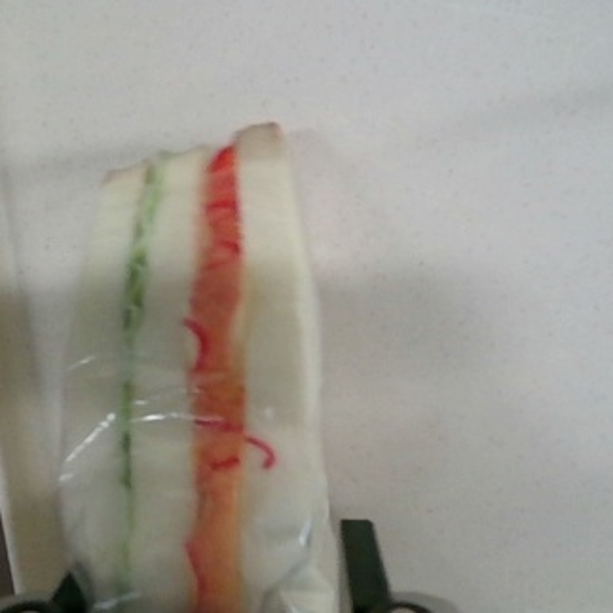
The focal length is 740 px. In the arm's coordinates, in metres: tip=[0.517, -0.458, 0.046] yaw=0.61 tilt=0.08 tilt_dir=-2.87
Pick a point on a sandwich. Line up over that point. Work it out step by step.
Sandwich: pixel (196, 482)
Spot straight below the gripper: (238, 555)
Offset right in the image ≈ -0.004 m
Offset up in the image ≈ 0.026 m
Image right, in the arm's axes = (cos(yaw), sin(yaw)) = (cos(0.61), sin(0.61)) = (0.820, 0.573)
Image up, in the arm's axes = (-sin(yaw), cos(yaw)) = (-0.573, 0.820)
Move = offset right · image right + offset up · image up = -0.004 · (0.820, 0.573) + 0.026 · (-0.573, 0.820) = (-0.018, 0.019) m
New position = tip + move = (0.517, -0.458) + (-0.018, 0.019) = (0.499, -0.439) m
Length of the move = √((-0.018)² + 0.019²) = 0.026 m
Lined up to begin with (within 0.02 m)? 0.026 ≥ 0.02, so no
